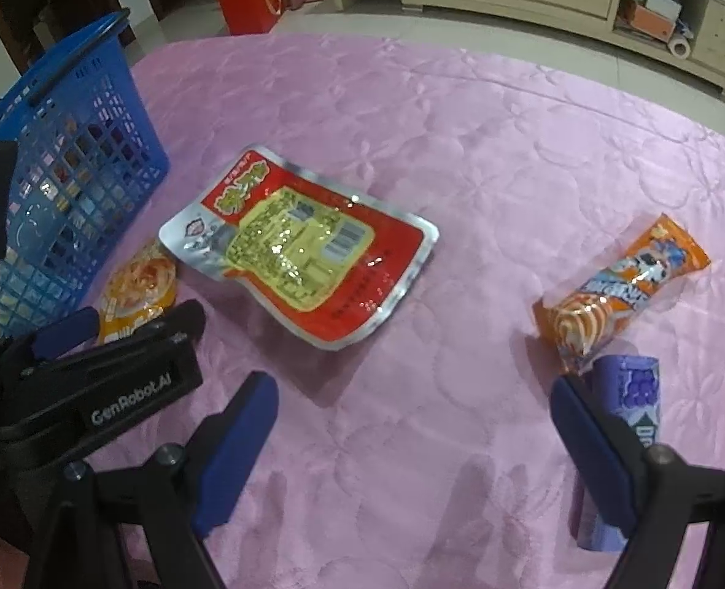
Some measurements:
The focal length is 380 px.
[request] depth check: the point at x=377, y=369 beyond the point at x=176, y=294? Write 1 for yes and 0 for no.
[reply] 0
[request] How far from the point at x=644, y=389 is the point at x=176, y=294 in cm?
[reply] 23 centimetres
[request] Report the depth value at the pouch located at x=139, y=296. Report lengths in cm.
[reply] 19 centimetres
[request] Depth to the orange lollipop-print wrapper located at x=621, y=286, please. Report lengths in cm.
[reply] 13 centimetres
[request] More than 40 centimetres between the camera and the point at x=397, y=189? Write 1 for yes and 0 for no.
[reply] 0
